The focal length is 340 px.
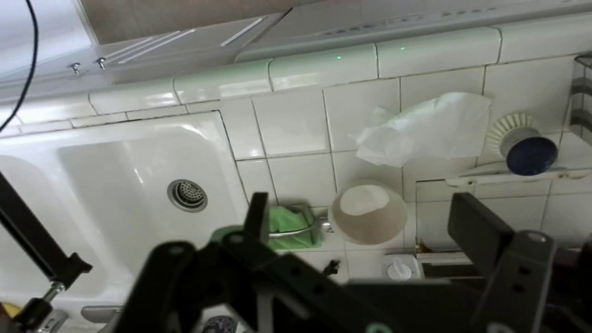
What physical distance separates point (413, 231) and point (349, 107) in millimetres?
269

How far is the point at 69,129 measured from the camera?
2.008 ft

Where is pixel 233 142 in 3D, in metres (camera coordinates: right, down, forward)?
(-0.109, -0.042, 0.579)

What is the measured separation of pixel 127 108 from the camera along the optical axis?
1.877 ft

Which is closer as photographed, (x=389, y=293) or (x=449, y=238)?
(x=389, y=293)

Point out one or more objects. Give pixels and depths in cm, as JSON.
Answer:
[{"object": "sink", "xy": [106, 208], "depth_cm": 80.7}, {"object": "dish brush", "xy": [532, 155], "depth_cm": 43.7}, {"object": "white paper towel", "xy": [425, 132], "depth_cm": 45.9}]

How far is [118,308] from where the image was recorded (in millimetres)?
896

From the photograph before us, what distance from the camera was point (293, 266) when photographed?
0.094 m

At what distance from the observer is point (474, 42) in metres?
0.447

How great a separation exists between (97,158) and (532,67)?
2.718ft

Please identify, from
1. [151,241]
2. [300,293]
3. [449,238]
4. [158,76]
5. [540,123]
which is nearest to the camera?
[300,293]

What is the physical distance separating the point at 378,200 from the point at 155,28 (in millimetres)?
1202

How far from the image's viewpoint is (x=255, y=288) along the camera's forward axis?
0.098m

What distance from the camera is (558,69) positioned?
0.450 meters

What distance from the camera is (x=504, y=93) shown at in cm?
47.5

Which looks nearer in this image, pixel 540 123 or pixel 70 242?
pixel 540 123

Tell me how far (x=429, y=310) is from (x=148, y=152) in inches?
34.90

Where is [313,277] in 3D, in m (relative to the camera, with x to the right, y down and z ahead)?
(0.004, 0.029, 0.089)
